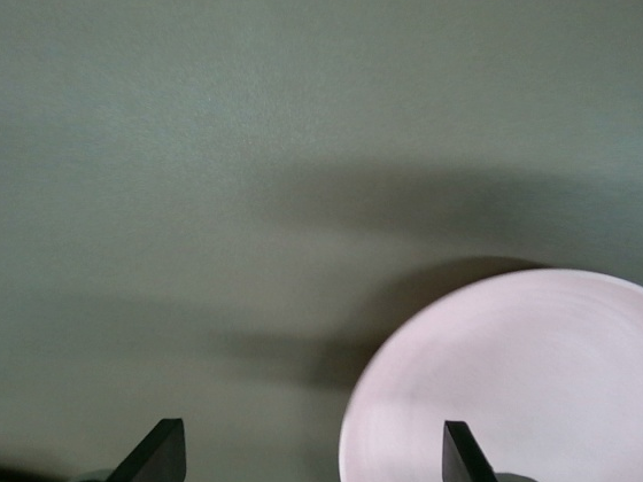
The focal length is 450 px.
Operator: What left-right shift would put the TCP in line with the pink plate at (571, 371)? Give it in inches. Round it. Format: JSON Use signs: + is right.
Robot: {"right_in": 5}
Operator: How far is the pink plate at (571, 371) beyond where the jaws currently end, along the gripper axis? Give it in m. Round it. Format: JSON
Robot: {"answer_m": 0.06}
